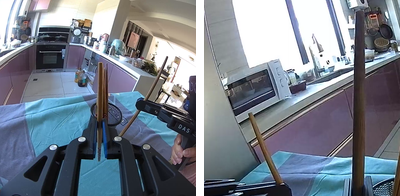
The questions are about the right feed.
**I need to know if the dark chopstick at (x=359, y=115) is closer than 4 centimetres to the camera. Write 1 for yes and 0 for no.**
0

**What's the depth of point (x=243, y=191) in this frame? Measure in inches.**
approx. 5.6 inches

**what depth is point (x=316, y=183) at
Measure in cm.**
approx. 37.0 centimetres

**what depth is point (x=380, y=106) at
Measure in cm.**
approx. 154.5 centimetres

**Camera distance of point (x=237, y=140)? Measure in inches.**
approx. 24.4 inches

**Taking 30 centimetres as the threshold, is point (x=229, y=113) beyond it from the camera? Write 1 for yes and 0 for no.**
1

